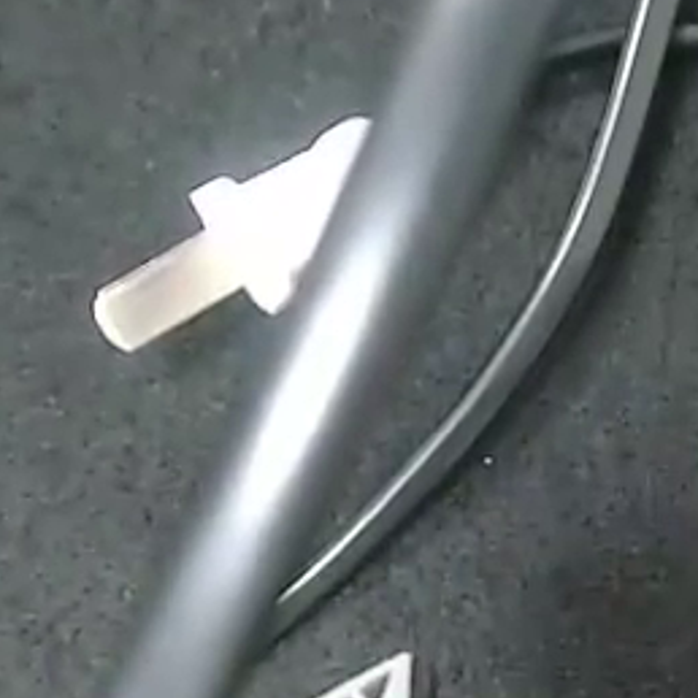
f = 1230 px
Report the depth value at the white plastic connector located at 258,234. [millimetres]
I'd say 130 mm.
